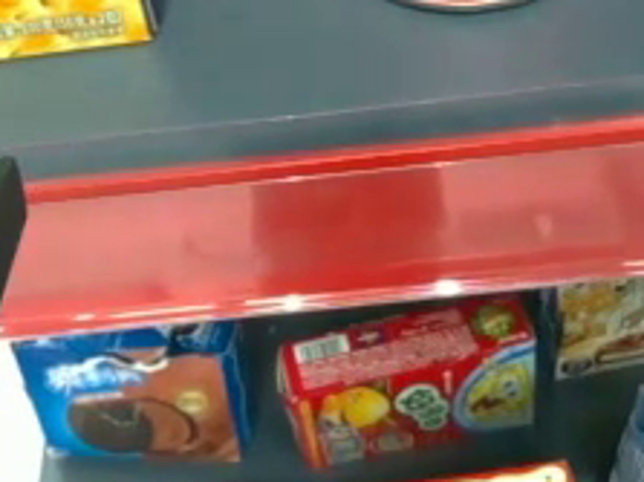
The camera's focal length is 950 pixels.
**Find the distance between the point at (359, 393) and the camera.
Options: 1.132 m | 0.533 m | 0.251 m**
0.533 m

**camera to the point at (613, 339) distance pls
Options: 0.330 m | 0.988 m | 0.191 m | 0.571 m**
0.571 m

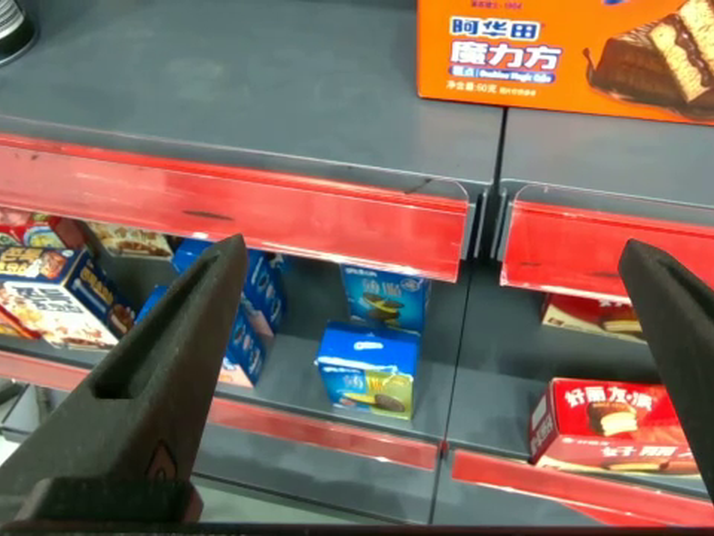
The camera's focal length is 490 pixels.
**Find the distance between the point at (15, 246) and the camera.
Options: 0.278 m | 0.577 m**
0.577 m

**camera to the point at (381, 492) distance pls
Options: 1.412 m | 0.332 m | 0.684 m**
0.684 m

